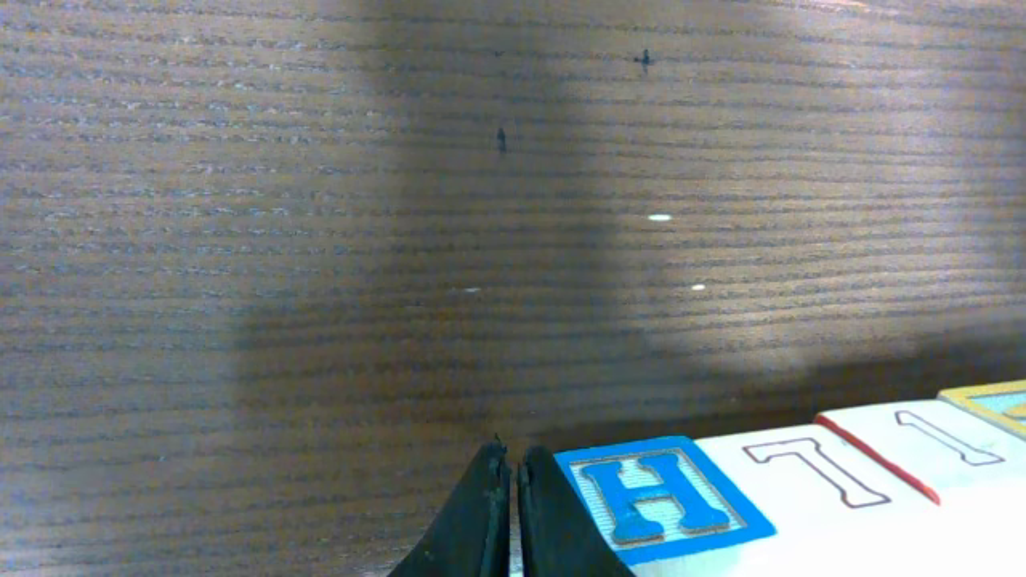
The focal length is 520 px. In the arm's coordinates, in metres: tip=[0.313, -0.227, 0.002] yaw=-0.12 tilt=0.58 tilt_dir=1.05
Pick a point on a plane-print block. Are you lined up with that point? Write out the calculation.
Plane-print block: at (956, 470)
Spot straight below the gripper: (497, 460)
Gap right in the picture ≈ 0.081 m
Gap up in the picture ≈ 0.001 m
Picture right, in the arm's axes = (cos(yaw), sin(yaw)) = (cos(-0.12), sin(-0.12)) = (0.993, -0.120)
Picture up, in the arm's axes = (-sin(yaw), cos(yaw)) = (0.120, 0.993)
Move = gap right · picture right + gap up · picture up = 0.081 · (0.993, -0.120) + 0.001 · (0.120, 0.993) = (0.081, -0.009) m
Target = tip + move = (0.313, -0.227) + (0.081, -0.009) = (0.394, -0.236) m
Length of the move = √(0.081² + (-0.009)²) = 0.081 m
Lined up (within 0.02 m)? 0.081 ≥ 0.02, so no
